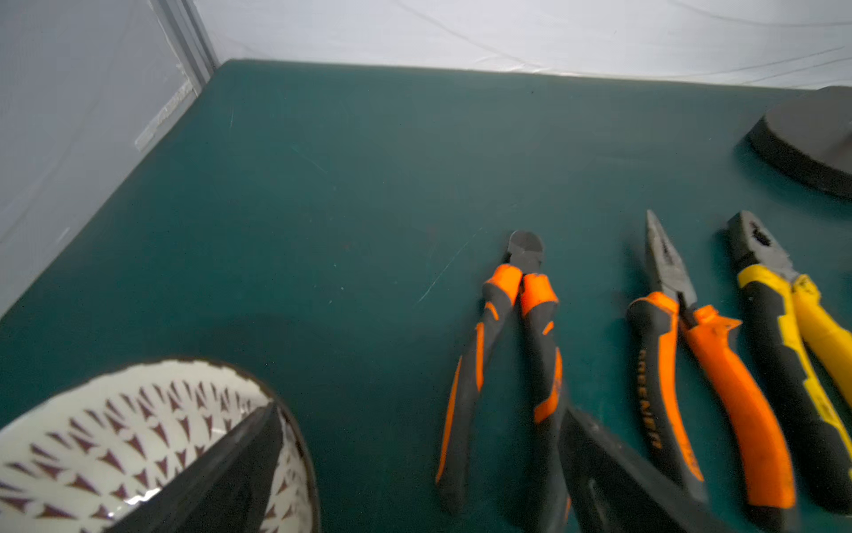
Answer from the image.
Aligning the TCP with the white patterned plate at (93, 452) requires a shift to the left.
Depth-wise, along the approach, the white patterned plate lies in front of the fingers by 5 millimetres.
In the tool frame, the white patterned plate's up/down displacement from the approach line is 22 millimetres down.
